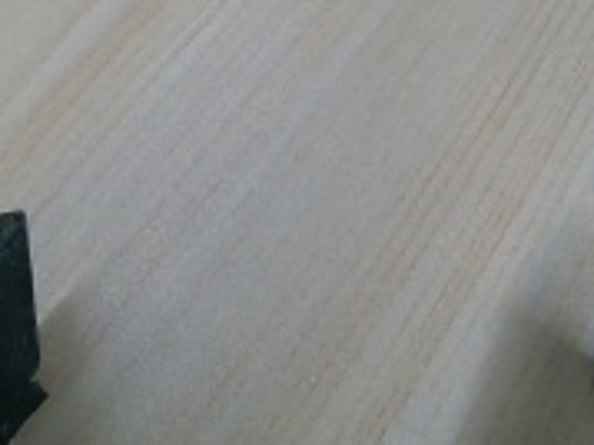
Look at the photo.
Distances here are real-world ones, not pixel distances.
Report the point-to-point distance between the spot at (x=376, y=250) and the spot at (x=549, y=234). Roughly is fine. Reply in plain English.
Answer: As the crow flies, the spot at (x=376, y=250) to the spot at (x=549, y=234) is 28 mm.
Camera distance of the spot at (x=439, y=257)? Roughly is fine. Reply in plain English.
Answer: The spot at (x=439, y=257) sits 114 mm from the camera.
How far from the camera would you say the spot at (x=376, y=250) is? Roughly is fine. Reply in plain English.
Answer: The spot at (x=376, y=250) has a depth from the camera of 114 mm.
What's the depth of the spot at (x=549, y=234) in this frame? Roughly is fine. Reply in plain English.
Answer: The spot at (x=549, y=234) has a depth from the camera of 117 mm.
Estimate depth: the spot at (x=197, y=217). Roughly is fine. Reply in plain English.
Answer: The picture puts the spot at (x=197, y=217) at a depth of 115 mm.
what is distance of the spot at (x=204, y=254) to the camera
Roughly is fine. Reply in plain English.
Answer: The spot at (x=204, y=254) has a depth from the camera of 112 mm.
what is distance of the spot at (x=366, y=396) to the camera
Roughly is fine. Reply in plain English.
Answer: The camera sees the spot at (x=366, y=396) at a depth of 104 mm.
